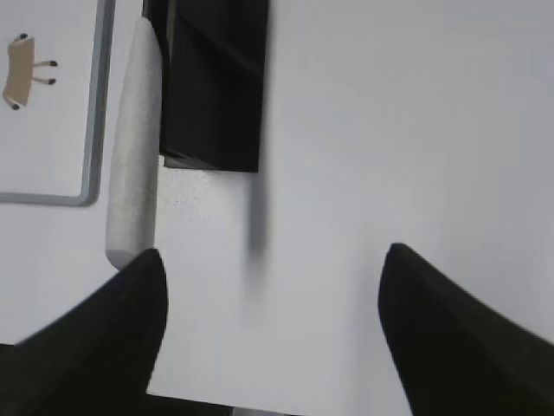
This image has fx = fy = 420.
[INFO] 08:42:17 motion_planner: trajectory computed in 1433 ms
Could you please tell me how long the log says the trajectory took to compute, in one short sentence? The trajectory took 1433 ms to compute.
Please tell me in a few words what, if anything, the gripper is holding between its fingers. Nothing between its fingers.
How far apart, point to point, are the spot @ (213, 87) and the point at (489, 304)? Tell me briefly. The distance is about 25.7 cm.
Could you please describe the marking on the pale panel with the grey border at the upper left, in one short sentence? It has a tan curved shape with two short dark-tipped lines sticking out of its side and dark spots near its ends.
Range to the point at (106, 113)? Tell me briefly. Maybe 36.0 cm.
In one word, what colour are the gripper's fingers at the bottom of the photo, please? Black
